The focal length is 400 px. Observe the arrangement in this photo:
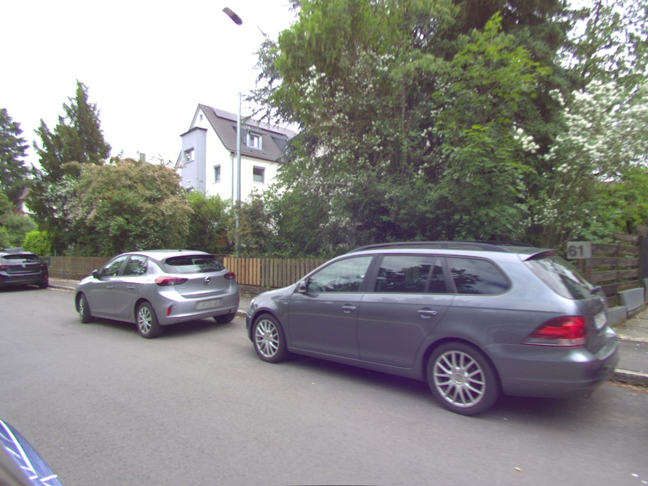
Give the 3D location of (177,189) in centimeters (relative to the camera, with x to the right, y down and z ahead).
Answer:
(-649, -230, 1810)

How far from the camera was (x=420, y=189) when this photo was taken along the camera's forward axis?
7630 millimetres

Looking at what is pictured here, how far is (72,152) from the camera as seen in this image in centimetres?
1916

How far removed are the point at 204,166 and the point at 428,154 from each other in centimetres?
2616

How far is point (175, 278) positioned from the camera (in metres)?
6.70

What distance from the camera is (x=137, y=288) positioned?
22.4ft

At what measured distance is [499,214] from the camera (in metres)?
7.33

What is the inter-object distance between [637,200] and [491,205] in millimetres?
4677

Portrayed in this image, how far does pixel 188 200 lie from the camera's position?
16088 millimetres

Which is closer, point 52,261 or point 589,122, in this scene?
point 589,122

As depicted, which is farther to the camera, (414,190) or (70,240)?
(70,240)

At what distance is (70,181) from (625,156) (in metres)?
19.8

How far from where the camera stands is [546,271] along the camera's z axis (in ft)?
10.5

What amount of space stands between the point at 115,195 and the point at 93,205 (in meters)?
1.59

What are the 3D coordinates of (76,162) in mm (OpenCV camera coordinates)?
(-11704, -3715, 19482)

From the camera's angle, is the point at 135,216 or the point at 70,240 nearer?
the point at 135,216

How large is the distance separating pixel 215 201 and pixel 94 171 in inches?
345

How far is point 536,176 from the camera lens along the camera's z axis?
831 centimetres

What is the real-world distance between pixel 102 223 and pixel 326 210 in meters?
9.35

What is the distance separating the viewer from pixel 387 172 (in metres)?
8.93

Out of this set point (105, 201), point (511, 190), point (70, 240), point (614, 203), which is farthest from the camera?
point (70, 240)

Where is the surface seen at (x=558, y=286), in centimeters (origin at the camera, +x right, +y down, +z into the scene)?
(181, 33, 306)

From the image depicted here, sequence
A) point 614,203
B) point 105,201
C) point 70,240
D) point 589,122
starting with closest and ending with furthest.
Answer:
1. point 589,122
2. point 614,203
3. point 105,201
4. point 70,240
